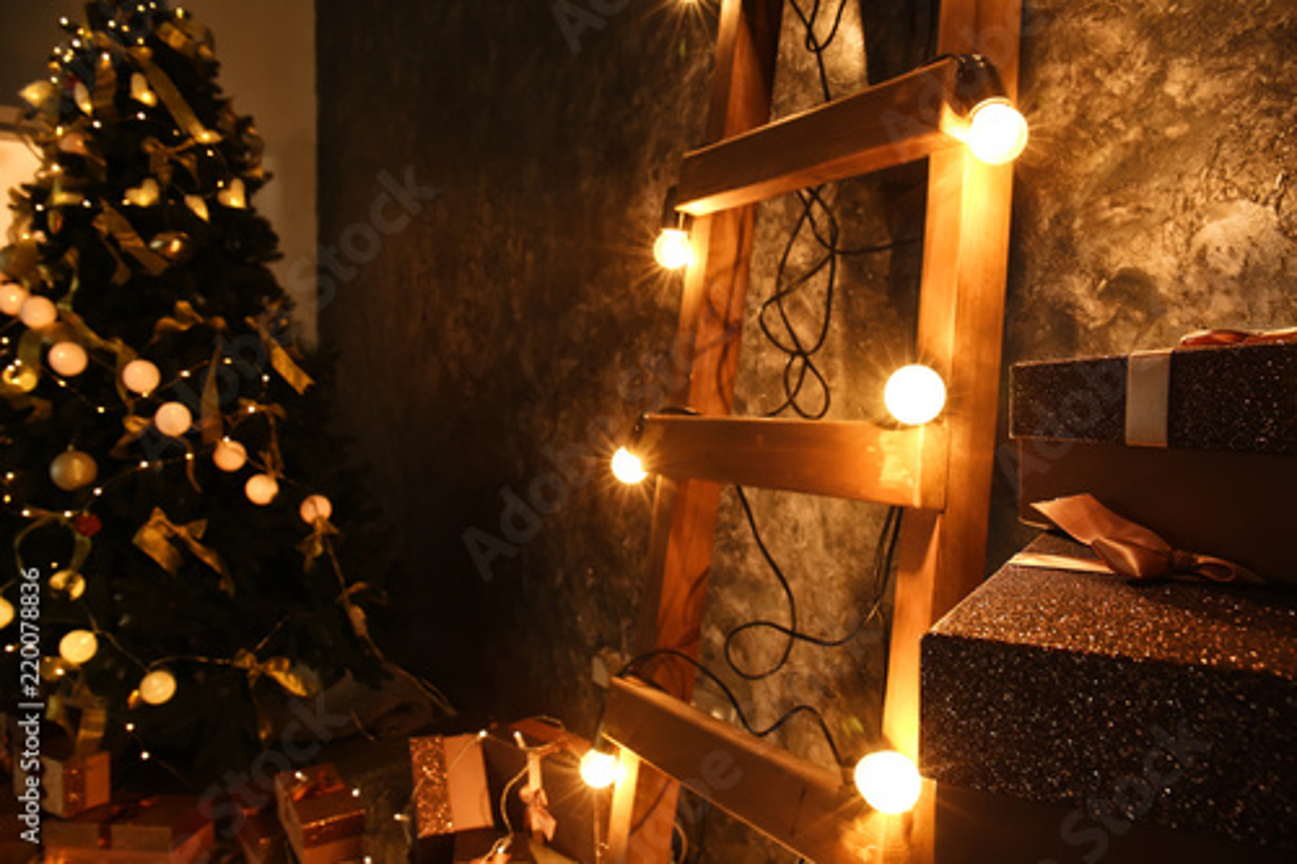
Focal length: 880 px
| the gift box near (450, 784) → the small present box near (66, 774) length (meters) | 0.6 |
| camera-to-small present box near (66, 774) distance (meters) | 1.3 |
